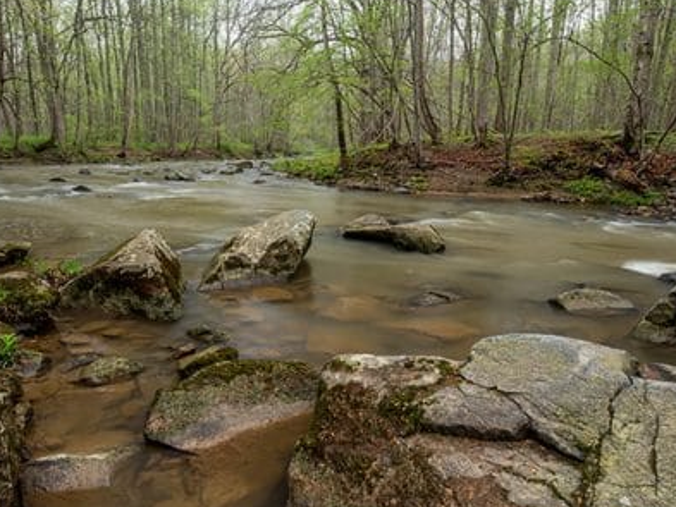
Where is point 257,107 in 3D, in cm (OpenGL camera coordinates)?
(-749, 1336, -4632)

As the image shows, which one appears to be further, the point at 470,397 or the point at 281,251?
the point at 281,251

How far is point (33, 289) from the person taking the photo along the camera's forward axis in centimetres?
417

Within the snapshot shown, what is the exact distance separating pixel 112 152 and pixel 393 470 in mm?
29497

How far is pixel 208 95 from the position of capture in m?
41.5

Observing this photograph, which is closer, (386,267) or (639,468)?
(639,468)

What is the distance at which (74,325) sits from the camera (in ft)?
13.2

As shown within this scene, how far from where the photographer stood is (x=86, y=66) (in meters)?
30.7

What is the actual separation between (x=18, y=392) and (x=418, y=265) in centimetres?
470

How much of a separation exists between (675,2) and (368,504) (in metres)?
17.8

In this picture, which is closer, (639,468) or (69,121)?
(639,468)

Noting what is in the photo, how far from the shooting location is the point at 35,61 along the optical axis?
27.3 m

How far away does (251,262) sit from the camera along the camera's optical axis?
5433 millimetres

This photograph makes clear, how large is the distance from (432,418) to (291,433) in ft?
3.06

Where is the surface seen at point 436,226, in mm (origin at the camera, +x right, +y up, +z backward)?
(1784, 493, -9255)

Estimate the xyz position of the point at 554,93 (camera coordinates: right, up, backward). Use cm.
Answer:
(1324, 976, -3152)

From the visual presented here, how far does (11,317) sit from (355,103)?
15910 mm

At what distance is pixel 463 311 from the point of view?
4799 mm

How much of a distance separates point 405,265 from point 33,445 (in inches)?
185

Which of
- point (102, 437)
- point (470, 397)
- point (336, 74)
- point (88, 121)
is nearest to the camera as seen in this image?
point (470, 397)

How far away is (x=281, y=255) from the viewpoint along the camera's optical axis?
222 inches

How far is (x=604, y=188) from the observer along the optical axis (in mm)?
11982

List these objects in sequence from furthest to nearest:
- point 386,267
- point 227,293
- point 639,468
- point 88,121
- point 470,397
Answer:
point 88,121 > point 386,267 > point 227,293 > point 470,397 > point 639,468
